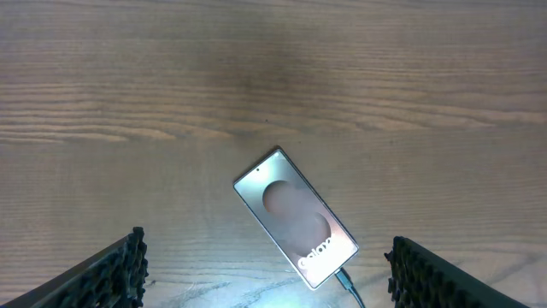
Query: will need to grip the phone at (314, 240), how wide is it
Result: My estimate is 7.9cm.
